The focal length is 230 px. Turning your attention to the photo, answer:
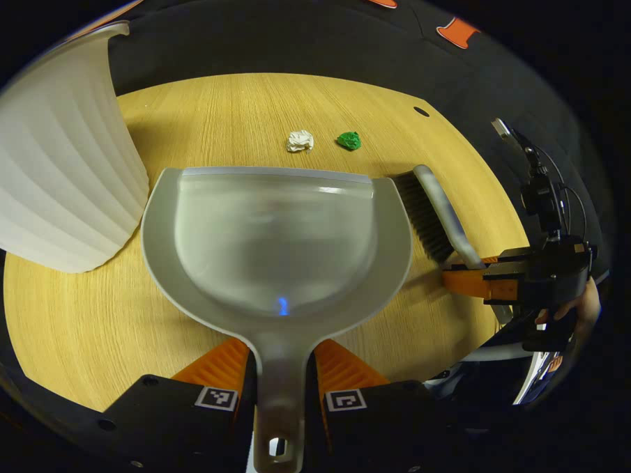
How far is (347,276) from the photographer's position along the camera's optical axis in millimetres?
171

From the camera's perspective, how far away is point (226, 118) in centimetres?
28.2

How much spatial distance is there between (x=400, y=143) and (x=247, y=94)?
0.30 m

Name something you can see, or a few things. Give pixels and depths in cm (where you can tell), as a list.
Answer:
- broom [436,214]
- pale grey dustpan [279,232]: 17.6 cm
- table [77,329]
- ribbed white bin [49,176]

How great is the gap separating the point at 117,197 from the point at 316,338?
0.659 ft

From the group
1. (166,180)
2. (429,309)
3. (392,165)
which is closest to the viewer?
(166,180)

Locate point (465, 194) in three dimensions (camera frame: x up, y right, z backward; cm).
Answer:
(9.6, 30.4, -36.5)

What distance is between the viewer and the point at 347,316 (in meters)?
0.14

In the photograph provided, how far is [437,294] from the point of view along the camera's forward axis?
23.8 centimetres

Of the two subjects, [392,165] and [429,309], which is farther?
[392,165]

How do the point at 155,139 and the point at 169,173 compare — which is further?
the point at 155,139

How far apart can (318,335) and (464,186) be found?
0.45m

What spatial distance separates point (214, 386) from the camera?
6.8 cm

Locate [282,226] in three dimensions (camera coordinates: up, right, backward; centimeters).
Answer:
(0.9, -2.6, -17.8)

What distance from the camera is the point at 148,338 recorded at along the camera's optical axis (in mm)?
140

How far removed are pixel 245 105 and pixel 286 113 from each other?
0.07 m

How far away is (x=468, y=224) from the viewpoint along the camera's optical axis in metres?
0.33

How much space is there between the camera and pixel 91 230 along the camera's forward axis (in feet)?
0.37
